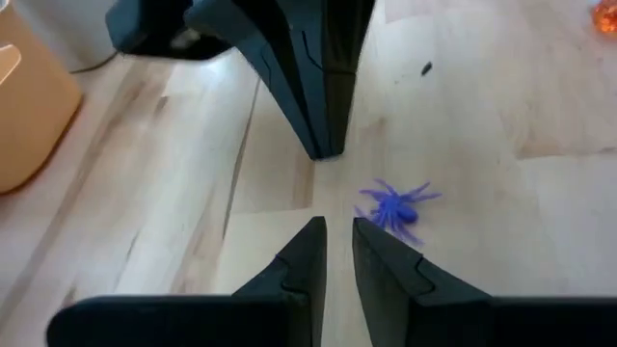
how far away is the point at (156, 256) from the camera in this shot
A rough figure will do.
I'd estimate 16 cm.
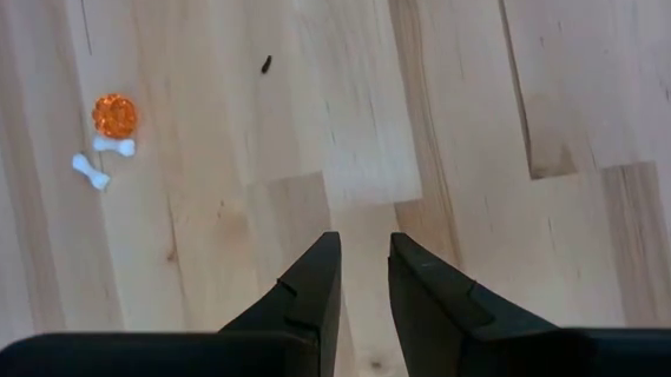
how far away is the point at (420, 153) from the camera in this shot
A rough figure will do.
I'd estimate 17 cm.
